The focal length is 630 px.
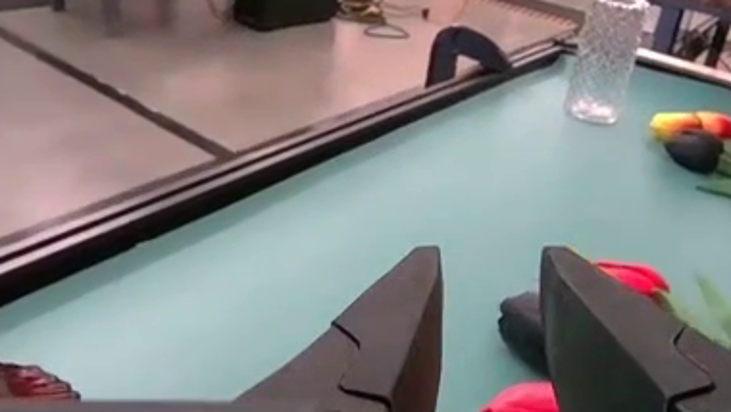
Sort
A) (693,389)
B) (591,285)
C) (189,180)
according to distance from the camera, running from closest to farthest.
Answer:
1. (693,389)
2. (591,285)
3. (189,180)

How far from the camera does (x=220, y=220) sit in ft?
1.276

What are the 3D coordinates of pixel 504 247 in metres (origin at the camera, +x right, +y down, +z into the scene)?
(0.087, 0.025, 0.382)

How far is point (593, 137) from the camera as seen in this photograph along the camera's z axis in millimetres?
534

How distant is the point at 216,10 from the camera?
3836 millimetres

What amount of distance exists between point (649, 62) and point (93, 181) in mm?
1813

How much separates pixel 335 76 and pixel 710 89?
2541 mm

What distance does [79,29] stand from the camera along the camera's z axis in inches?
132.09

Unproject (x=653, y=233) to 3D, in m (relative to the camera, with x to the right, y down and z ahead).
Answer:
(0.196, 0.019, 0.405)

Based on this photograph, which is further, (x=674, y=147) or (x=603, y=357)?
(x=674, y=147)

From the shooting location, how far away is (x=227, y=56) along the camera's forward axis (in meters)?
3.203

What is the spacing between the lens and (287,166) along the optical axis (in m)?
0.438

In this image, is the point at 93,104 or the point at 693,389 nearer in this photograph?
the point at 693,389

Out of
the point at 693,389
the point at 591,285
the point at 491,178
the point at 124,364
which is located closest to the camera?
the point at 693,389

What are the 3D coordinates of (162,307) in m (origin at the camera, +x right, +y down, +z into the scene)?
(-0.098, 0.049, 0.323)

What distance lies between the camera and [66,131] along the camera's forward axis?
2.365 m

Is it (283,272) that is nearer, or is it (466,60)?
(283,272)

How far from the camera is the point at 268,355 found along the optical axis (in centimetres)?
29.9

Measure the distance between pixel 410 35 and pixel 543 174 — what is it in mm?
3450

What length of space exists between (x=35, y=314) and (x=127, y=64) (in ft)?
9.569

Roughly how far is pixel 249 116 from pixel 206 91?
313mm

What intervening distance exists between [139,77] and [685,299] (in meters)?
2.841

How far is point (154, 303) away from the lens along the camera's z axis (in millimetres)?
325
